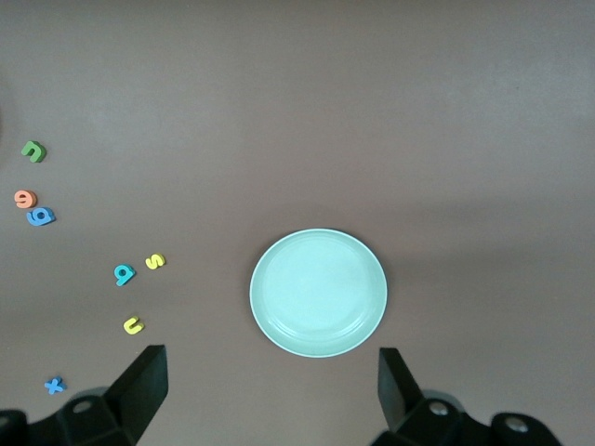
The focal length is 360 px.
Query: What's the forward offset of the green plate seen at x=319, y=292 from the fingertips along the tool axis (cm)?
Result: 36.8 cm
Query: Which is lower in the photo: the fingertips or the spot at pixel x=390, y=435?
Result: the spot at pixel x=390, y=435
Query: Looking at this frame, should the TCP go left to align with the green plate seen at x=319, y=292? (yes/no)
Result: no
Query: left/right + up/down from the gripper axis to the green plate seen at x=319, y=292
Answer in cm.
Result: 4.4 cm right; 8.5 cm down
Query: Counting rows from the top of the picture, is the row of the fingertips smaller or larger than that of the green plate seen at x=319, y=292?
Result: larger
